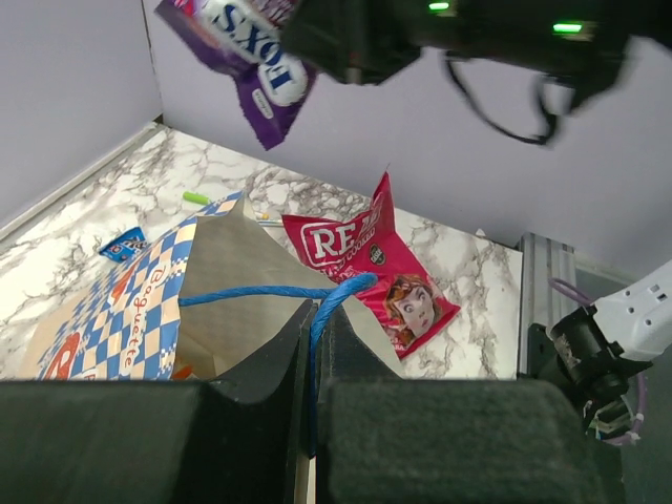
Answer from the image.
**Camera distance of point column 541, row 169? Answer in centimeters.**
65

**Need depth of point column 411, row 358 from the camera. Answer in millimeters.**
538

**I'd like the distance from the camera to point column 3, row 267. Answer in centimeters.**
53

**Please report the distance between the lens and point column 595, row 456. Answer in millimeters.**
482

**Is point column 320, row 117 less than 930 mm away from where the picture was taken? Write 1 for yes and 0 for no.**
1

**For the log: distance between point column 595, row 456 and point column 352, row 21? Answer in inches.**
21

